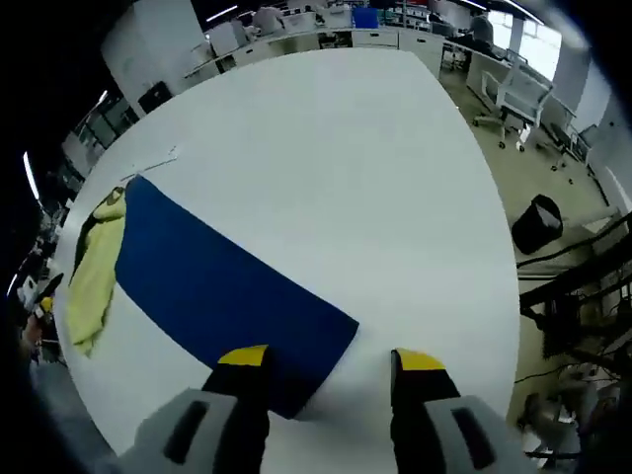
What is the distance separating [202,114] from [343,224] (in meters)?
0.424

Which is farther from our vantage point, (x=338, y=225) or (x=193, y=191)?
(x=193, y=191)

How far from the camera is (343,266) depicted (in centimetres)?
14.7

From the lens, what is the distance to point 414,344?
118 millimetres

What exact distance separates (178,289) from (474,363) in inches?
9.83

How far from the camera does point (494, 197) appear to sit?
157mm

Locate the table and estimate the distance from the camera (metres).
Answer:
(346, 158), 0.191 metres

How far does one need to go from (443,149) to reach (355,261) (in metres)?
0.169

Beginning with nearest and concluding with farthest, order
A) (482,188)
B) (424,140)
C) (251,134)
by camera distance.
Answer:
(482,188)
(424,140)
(251,134)

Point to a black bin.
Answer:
[538, 222]

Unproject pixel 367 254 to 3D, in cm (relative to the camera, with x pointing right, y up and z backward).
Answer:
(2.9, -0.1, -14.8)

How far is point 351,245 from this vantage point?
6.01 inches

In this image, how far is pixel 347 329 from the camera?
0.422ft

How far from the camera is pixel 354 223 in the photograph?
16.0 cm

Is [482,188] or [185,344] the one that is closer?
[185,344]

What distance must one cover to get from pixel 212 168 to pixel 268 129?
0.088 meters

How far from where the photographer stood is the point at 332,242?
15.6 cm

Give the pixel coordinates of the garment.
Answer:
(94, 272)

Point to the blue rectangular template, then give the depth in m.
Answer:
(217,286), 0.151 m

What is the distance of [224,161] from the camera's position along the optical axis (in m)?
0.217

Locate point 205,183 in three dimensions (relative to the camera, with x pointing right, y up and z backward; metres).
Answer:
(-0.145, 0.082, -0.206)
